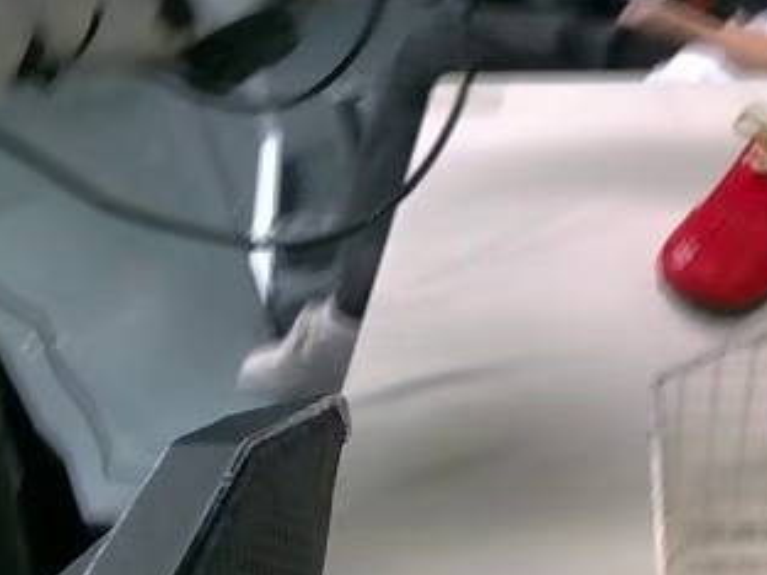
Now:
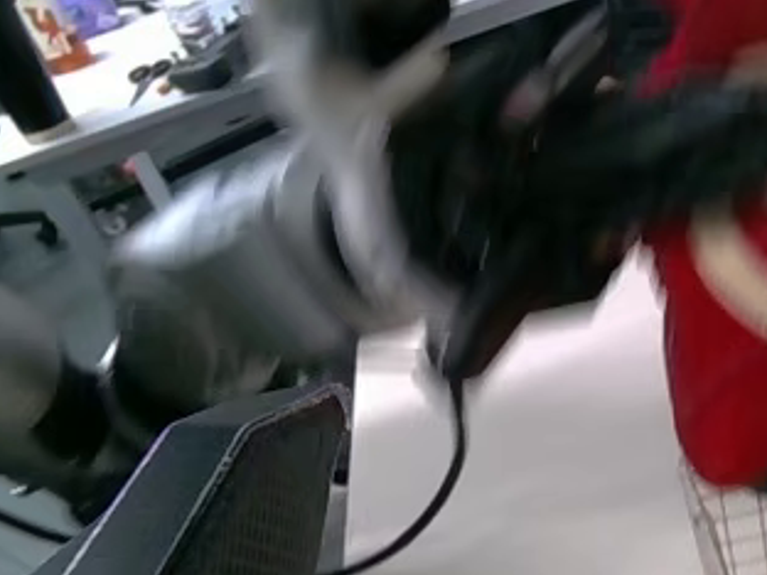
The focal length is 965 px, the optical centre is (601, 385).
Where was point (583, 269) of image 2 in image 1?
moved
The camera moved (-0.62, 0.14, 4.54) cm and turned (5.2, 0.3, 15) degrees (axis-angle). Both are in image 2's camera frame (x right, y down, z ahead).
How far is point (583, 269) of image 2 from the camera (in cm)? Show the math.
Same point in image 1: it moved, so can't triangulate
Depth ≈ 24.6 cm
